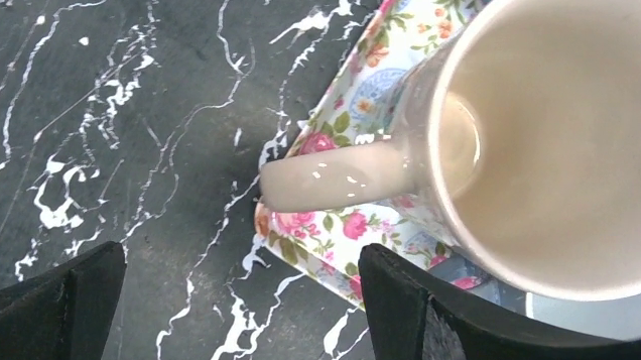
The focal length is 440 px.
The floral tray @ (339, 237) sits 12.2 cm from the gripper's fingertips.
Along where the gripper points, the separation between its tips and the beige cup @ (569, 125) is 3.9 cm.
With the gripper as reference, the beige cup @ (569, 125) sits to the right.
